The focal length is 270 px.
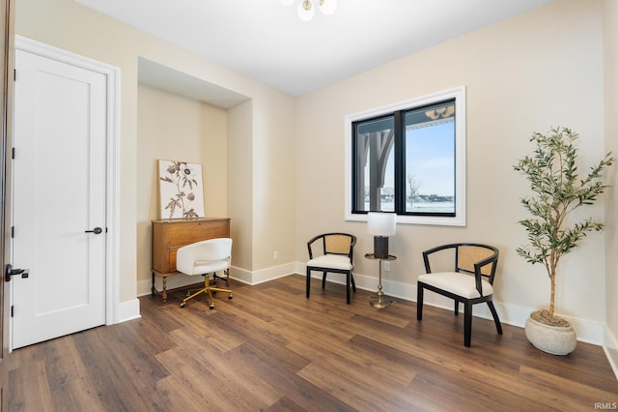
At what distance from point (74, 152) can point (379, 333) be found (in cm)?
328

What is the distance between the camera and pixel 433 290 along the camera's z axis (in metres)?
2.61

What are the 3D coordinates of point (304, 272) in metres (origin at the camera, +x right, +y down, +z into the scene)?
(-0.07, 1.12, 4.57)

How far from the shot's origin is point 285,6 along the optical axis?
8.50 feet

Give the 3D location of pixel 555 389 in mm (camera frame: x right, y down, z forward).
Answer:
(1614, 1197, 1766)

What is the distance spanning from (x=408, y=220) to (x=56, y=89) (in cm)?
384

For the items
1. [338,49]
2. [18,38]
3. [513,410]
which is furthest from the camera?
[338,49]

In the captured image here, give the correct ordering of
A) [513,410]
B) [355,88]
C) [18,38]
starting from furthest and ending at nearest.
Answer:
[355,88]
[18,38]
[513,410]

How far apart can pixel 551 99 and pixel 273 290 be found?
371cm

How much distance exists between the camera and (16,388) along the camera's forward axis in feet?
5.80

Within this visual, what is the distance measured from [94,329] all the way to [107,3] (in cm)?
306

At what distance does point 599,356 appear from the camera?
6.98ft

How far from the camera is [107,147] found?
8.78 ft

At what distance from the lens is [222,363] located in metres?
2.06

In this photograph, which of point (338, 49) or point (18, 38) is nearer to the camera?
point (18, 38)

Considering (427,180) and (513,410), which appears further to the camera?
(427,180)

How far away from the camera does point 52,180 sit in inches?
93.4

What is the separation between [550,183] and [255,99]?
3688 mm

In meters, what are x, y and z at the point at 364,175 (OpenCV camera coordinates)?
(0.82, -0.45, 3.99)

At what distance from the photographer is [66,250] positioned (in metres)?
2.46

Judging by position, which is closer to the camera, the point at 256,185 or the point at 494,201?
the point at 494,201

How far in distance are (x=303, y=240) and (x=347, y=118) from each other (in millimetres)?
2064

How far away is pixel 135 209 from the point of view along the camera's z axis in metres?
2.87
